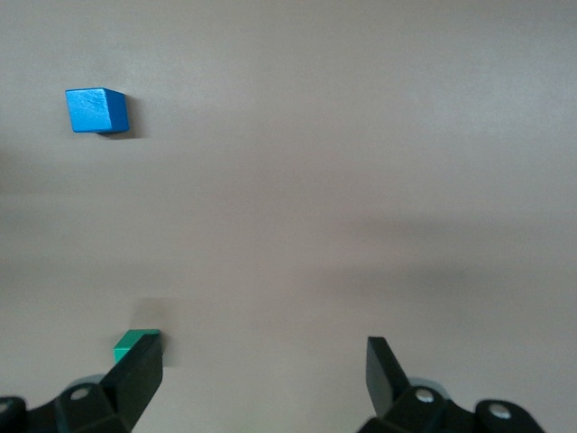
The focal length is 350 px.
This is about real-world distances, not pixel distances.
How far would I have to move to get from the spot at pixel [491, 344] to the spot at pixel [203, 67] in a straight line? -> 59.6 cm
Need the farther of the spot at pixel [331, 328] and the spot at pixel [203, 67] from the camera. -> the spot at pixel [331, 328]
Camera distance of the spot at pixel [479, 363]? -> 55.8 cm
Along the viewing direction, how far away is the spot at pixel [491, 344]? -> 55.0 cm
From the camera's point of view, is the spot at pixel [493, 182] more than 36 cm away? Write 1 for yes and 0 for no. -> 1
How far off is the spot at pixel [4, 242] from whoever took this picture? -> 50.2 cm
